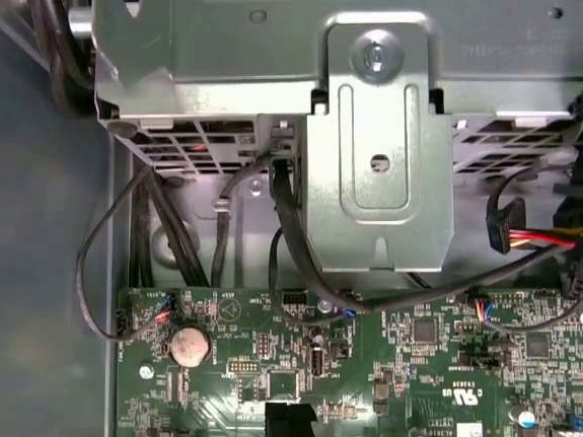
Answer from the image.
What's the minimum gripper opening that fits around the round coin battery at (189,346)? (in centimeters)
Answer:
2.0 cm
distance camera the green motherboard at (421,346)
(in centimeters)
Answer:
20.9 cm
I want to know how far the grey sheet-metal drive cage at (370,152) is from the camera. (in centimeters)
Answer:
13.3 cm
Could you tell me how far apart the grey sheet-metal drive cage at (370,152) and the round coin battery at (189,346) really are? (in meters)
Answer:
0.132 m
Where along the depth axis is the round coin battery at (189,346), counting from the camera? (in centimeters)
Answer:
20.6 cm
